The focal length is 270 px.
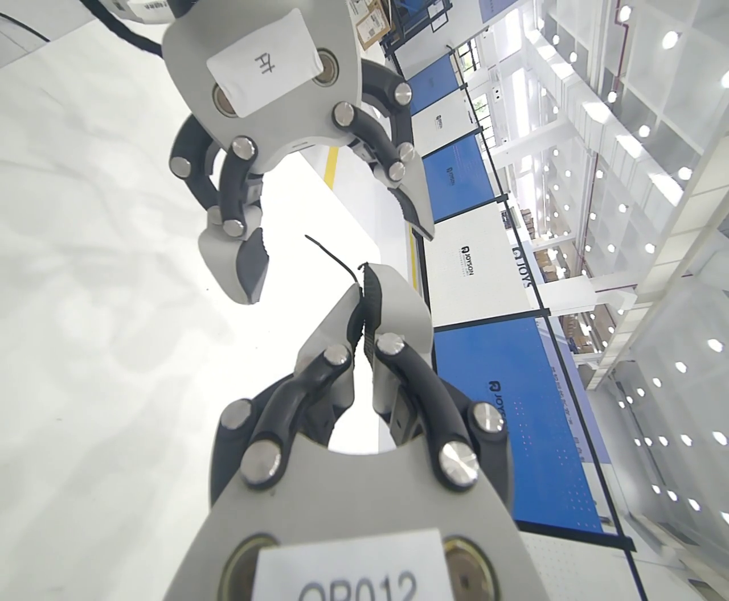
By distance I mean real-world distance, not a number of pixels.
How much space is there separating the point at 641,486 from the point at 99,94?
9.330 metres

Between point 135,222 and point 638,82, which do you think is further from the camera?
point 638,82

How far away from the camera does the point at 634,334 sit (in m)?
5.551

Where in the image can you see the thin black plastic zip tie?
(332, 256)

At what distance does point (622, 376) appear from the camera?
6.192 meters

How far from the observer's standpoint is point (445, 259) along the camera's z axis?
9.289ft

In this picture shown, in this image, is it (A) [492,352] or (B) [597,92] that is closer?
(A) [492,352]

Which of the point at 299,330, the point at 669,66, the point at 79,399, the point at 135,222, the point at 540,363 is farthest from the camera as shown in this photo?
the point at 669,66

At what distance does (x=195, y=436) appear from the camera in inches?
9.44

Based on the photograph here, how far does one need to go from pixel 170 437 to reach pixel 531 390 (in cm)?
229.8

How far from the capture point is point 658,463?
18.029ft

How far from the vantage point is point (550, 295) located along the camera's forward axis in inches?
215.01

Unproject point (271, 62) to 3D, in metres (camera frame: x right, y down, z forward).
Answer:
(-0.036, -0.084, 0.096)

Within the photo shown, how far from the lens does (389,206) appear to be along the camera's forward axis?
8.796 feet

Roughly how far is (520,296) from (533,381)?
711mm

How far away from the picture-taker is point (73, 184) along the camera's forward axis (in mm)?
207

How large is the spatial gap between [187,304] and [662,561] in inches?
318.87

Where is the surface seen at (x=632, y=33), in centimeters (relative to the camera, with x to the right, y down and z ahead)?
(406.5, -391.7, 393.5)
